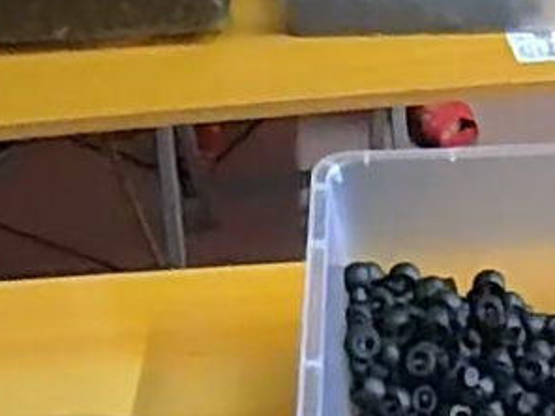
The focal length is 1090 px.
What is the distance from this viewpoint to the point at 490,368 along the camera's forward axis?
55.1 cm

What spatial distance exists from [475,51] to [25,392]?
0.463 metres

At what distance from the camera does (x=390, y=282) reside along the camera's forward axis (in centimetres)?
57.8

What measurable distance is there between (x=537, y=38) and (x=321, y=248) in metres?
0.460

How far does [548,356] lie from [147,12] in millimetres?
494

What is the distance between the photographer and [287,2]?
943 millimetres

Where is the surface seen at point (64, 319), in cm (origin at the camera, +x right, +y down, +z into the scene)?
(-13.3, 7.0, 72.2)

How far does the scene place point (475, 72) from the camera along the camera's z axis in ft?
3.046

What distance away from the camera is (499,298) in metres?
0.575

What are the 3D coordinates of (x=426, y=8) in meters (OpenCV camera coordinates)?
(0.127, -0.170, 0.915)

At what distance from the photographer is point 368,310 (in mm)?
561

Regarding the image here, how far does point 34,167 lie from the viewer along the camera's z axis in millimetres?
1573

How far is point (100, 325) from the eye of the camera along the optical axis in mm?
722

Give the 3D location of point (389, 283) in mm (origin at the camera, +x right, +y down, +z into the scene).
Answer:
(59, 40, 577)

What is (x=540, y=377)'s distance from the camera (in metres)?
0.560
